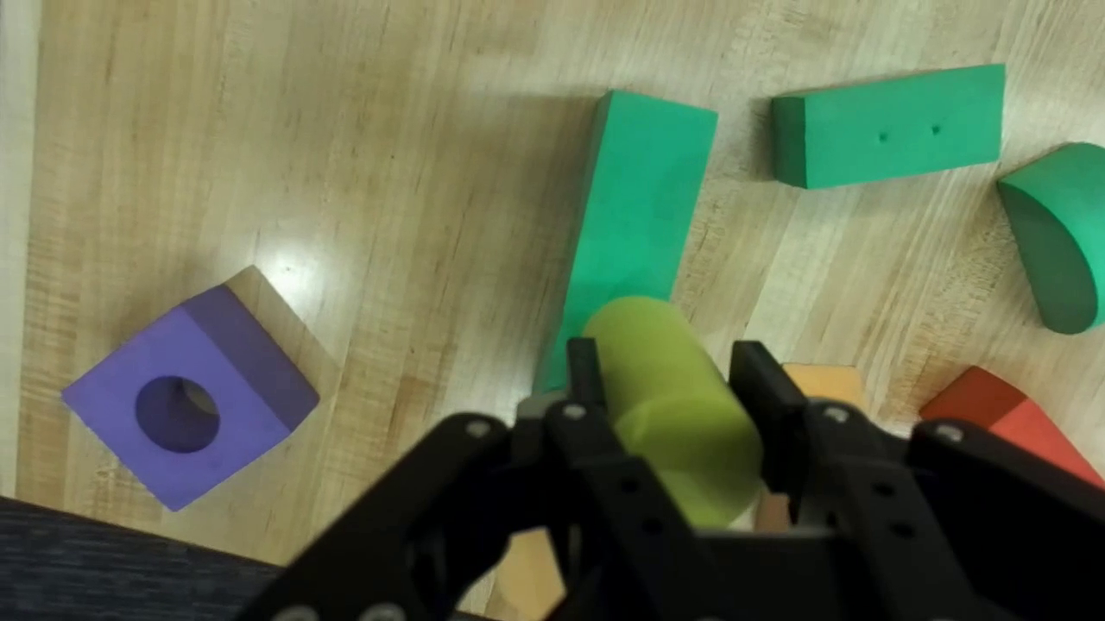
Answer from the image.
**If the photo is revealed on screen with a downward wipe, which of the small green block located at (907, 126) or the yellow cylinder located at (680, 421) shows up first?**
the small green block

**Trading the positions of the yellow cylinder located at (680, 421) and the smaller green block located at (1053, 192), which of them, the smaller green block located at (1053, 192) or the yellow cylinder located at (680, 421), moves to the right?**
the yellow cylinder

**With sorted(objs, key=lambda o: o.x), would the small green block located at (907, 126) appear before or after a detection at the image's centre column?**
after

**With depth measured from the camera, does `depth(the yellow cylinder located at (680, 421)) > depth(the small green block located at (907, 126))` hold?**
no

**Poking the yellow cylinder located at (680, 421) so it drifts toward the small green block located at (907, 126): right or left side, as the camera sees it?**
left

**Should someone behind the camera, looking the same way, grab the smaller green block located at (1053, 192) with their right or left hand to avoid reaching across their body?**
right

